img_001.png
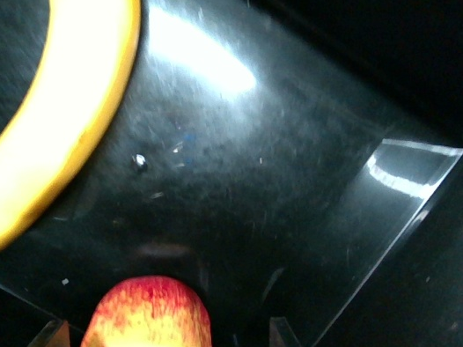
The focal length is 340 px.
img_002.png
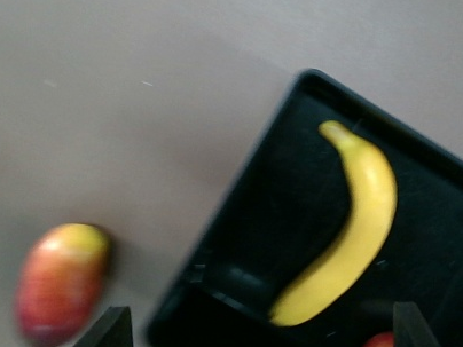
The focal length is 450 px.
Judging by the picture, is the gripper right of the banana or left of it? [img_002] left
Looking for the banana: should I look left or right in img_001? left
